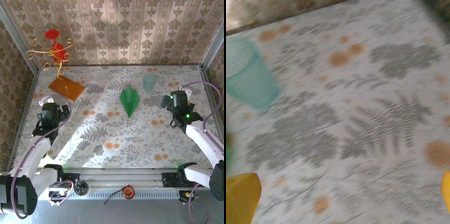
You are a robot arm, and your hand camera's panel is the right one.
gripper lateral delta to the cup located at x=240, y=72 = Left: 0.138 metres
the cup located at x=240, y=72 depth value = 0.230 metres
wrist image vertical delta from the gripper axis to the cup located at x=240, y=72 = Up: 0.020 metres
